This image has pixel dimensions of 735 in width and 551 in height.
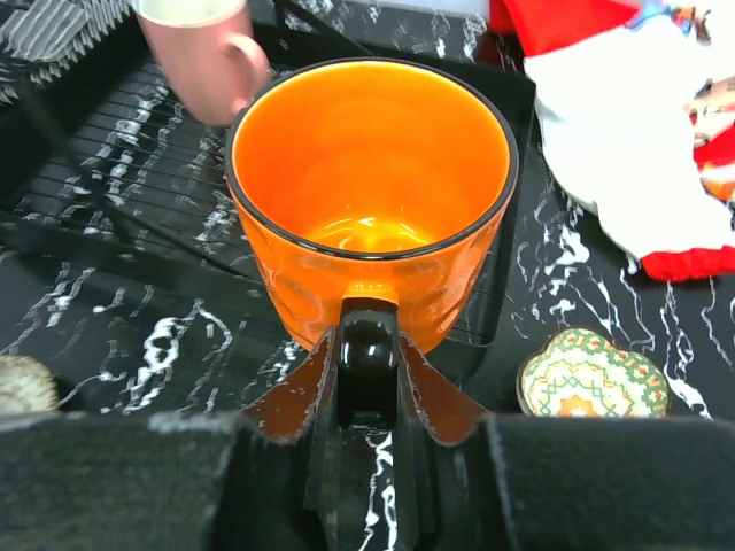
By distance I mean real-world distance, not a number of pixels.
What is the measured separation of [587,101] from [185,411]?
0.43 metres

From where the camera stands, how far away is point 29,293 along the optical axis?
0.35m

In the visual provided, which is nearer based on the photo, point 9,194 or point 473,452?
point 473,452

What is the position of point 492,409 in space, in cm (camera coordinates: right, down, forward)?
(8.5, 9.1, 31.7)

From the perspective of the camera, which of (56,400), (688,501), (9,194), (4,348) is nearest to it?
(688,501)

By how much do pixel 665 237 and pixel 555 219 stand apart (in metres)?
0.09

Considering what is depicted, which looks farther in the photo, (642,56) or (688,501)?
(642,56)

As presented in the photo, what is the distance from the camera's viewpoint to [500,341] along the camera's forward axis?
0.34m

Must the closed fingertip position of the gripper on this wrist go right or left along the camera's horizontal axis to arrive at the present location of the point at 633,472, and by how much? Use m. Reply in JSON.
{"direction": "right", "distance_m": 0.020}

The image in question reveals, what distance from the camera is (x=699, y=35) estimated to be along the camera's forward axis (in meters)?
0.41

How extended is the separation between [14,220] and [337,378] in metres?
0.32

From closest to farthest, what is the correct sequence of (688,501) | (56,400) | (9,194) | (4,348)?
(688,501)
(56,400)
(4,348)
(9,194)

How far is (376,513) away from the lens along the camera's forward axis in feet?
0.92

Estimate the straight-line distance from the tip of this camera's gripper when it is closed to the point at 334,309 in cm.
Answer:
2.2

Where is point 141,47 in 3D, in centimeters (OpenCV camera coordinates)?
(-25.2, -25.5, 48.6)

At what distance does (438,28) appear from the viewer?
0.57 meters

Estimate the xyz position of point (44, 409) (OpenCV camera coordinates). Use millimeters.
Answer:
(-219, 86, 297)

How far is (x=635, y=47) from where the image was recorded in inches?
16.26

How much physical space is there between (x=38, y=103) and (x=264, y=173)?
0.14m

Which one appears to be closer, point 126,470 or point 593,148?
point 126,470

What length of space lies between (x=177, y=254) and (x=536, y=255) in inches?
12.05

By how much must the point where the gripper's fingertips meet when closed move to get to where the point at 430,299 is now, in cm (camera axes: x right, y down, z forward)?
(1.9, -1.4, -1.7)

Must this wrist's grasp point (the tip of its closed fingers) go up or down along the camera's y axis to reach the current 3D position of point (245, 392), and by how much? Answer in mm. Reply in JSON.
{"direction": "down", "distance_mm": 60}

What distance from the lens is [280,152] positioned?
0.16 meters

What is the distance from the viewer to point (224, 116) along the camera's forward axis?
1.341 ft

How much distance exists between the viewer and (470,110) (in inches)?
5.93

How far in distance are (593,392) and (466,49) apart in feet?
1.42
